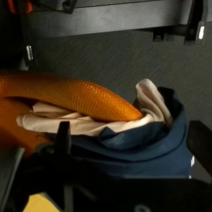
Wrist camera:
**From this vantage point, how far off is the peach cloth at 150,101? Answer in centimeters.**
The depth is 42.7 centimeters.

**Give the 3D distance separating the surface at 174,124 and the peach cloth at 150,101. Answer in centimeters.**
Close to 8.4 centimeters.

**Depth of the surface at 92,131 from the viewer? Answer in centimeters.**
About 37.2 centimeters from the camera.

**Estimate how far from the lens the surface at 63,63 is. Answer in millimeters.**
Looks like 1041 millimeters.

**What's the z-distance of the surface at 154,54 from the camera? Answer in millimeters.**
The depth is 1155 millimeters.

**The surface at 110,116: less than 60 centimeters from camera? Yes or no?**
yes

